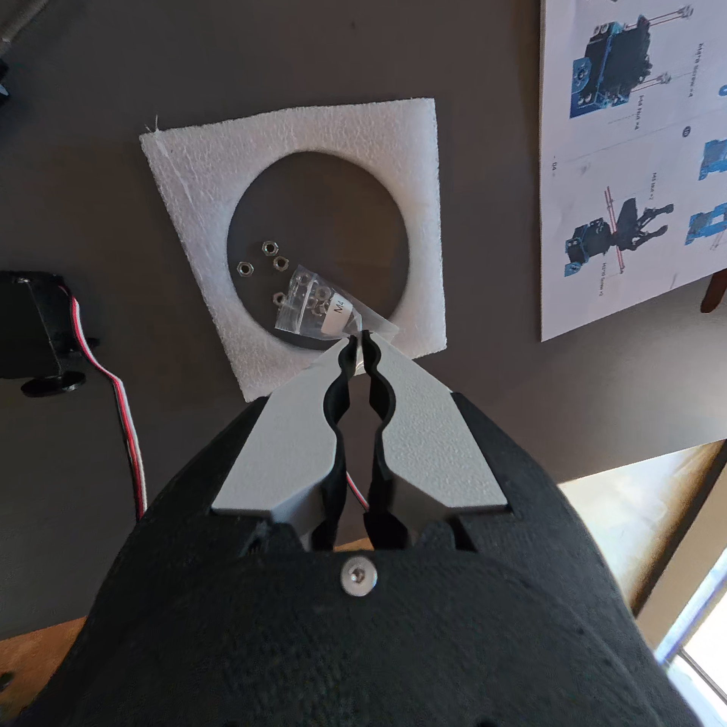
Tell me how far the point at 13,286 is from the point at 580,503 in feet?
10.119

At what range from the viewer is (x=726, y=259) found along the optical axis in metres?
0.223

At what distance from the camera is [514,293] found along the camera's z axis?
19.0 centimetres

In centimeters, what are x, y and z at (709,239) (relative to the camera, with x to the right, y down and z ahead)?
(23.9, -8.6, 21.1)

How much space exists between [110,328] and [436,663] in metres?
0.173

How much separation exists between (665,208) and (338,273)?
0.694ft

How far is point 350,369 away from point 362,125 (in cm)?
10.1

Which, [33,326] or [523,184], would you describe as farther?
[523,184]

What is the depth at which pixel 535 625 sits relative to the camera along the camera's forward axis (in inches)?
1.76

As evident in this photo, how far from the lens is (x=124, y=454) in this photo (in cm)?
17.0

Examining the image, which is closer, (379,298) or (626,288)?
(379,298)

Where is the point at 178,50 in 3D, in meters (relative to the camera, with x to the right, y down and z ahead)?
(-0.068, -0.115, 0.112)

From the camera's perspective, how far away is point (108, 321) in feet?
0.464

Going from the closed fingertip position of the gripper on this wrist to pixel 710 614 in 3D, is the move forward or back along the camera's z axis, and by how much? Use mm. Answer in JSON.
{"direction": "forward", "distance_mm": 2850}

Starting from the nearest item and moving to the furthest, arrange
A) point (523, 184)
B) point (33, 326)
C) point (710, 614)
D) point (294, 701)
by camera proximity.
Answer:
point (294, 701)
point (33, 326)
point (523, 184)
point (710, 614)

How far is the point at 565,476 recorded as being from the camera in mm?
285

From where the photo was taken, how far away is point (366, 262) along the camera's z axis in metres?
0.160

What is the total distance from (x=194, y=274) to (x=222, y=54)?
82 millimetres

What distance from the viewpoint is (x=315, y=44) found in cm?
12.0

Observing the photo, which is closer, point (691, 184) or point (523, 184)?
point (523, 184)

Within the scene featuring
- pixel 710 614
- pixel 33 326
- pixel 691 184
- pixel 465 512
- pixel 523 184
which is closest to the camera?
pixel 465 512

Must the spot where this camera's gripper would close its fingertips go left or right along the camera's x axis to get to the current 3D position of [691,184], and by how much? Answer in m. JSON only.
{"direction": "right", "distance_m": 0.205}

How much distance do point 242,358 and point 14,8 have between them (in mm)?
134

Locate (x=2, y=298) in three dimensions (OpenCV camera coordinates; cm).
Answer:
(-13.4, -2.4, 11.3)

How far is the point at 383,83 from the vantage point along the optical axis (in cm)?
13.1

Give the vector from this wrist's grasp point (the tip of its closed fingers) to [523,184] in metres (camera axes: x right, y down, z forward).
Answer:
(0.088, -0.083, 0.011)

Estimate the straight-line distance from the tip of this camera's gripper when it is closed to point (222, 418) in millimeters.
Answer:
94
